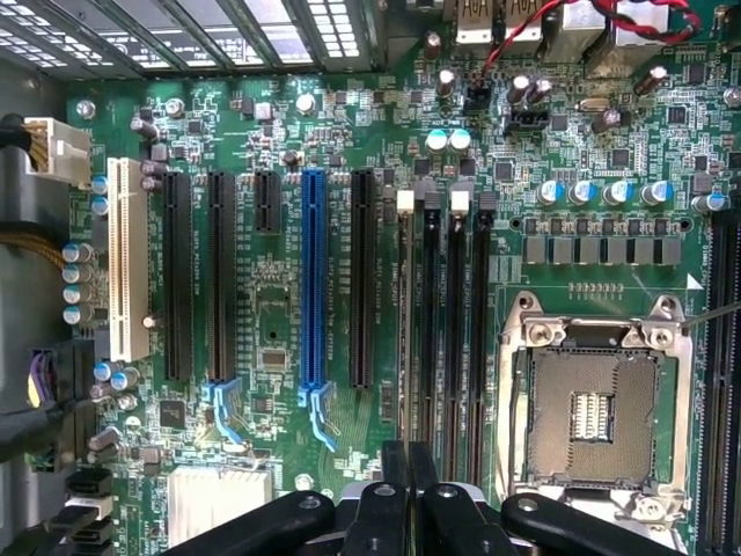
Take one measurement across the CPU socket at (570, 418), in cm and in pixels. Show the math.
Real span ≈ 7.8 cm
Opposite edges: (496, 416), (689, 422)
Span in the image = sqrt((689 - 496)^2 + (422 - 416)^2) = 193 px
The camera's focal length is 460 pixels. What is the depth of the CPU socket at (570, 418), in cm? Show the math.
Depth = focal length * real span / span in the image = 460 * 7.8 / 193 = 18.6 cm
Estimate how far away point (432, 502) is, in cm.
9.6
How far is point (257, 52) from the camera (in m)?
0.18
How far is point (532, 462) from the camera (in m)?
0.19
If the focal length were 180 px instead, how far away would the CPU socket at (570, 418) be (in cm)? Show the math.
Depth = focal length * real span / span in the image = 180 * 7.8 / 193 = 7.3 cm
